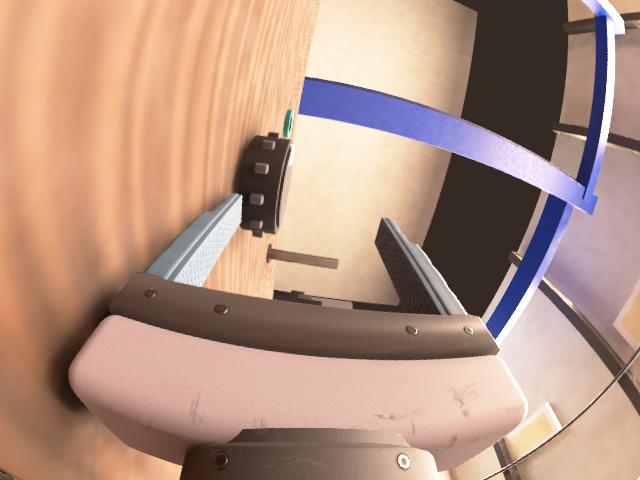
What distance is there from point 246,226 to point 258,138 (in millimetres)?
85

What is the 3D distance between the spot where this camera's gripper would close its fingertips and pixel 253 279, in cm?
25.3

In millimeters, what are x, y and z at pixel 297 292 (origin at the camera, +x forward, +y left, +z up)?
(3262, 288, -671)

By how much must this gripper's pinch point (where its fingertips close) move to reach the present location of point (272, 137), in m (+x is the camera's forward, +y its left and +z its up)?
(0.029, 0.039, 0.083)

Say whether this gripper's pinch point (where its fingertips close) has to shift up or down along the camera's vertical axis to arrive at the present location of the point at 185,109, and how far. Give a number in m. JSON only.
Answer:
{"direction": "up", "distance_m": 0.046}

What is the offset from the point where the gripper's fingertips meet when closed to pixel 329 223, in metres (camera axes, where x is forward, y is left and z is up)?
(7.833, -0.302, 0.496)

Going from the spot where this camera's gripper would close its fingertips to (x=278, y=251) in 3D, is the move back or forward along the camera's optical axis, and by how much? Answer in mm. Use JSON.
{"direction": "forward", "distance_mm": 356}

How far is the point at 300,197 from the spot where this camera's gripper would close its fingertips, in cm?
758.9

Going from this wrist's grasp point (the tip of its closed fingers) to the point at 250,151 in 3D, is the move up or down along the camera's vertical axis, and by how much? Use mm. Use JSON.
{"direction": "up", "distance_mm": 62}

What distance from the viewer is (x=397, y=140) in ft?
22.657

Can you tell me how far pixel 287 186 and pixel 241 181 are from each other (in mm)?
68

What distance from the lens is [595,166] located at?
5.106ft

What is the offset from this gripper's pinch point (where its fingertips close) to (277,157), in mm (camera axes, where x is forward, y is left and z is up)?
(9, 29, 55)

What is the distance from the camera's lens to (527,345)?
323.1 cm

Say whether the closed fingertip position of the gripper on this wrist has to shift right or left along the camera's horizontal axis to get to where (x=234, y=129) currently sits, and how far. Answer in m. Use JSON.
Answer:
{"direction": "left", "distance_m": 0.060}

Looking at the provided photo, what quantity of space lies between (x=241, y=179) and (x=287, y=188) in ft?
0.235

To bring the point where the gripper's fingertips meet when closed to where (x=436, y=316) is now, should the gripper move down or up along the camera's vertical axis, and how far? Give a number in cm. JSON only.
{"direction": "down", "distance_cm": 4.4}

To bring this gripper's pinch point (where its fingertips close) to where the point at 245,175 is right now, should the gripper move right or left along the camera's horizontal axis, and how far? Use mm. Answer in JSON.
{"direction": "left", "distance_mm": 56}

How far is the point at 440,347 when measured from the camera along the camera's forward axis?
6.9cm

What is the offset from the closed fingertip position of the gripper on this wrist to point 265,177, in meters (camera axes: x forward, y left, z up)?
(0.005, 0.039, 0.036)
